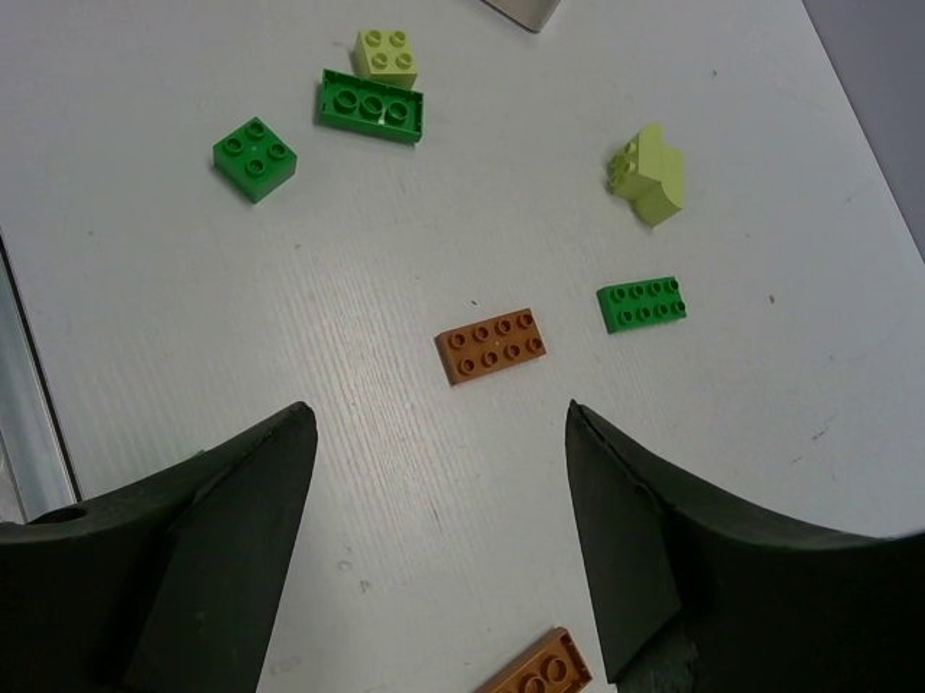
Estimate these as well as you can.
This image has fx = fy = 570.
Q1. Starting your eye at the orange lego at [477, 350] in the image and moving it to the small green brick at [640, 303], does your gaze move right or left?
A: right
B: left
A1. A

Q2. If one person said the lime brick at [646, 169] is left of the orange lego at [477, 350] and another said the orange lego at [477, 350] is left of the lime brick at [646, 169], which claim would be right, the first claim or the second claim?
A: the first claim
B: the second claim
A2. B

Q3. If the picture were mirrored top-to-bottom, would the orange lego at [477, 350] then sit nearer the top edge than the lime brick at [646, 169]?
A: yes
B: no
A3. A

